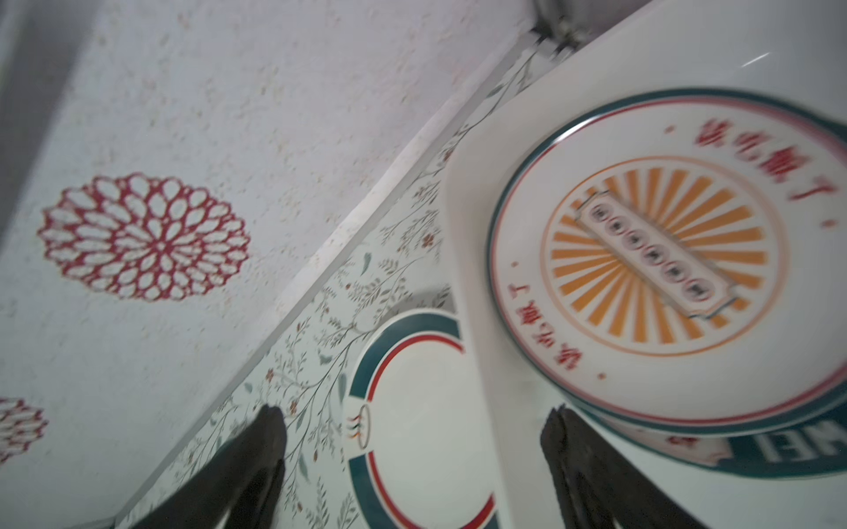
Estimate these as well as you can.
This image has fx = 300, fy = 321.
I need to center on the glossy round teal-rimmed plate at (668, 236). Shift left or right? Use a full sentence.
=> The glossy round teal-rimmed plate at (668, 236) is positioned to the gripper's right.
In the direction the gripper is pointing, how far off is the glossy round teal-rimmed plate at (668, 236)? Give it in cm. Use a full sentence.
=> Projected onto the approach axis, the distance from the fingertips to the glossy round teal-rimmed plate at (668, 236) comes to 10.3 cm.
In the camera's picture, would you move the gripper up or down to point at the glossy round teal-rimmed plate at (668, 236)? Use a full sentence.
=> To face the glossy round teal-rimmed plate at (668, 236) head-on, the arm should shift in its camera frame up.
